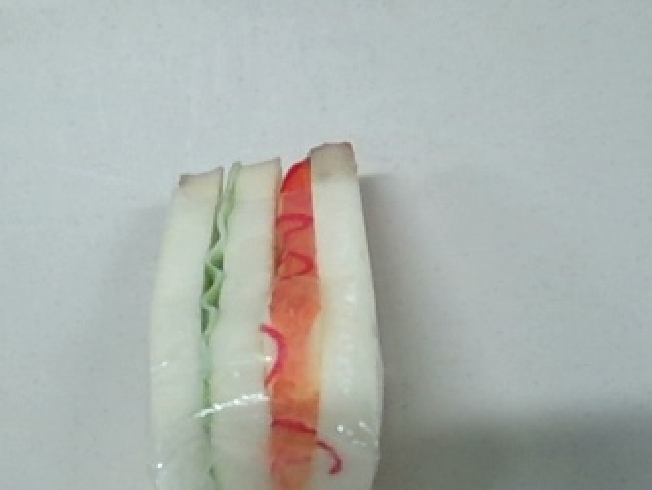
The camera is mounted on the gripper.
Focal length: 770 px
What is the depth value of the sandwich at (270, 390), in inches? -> 5 inches, roughly.
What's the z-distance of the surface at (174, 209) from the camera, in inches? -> Looks like 7 inches.
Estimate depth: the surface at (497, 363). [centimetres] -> About 21 centimetres.
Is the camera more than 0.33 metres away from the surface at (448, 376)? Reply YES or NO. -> NO
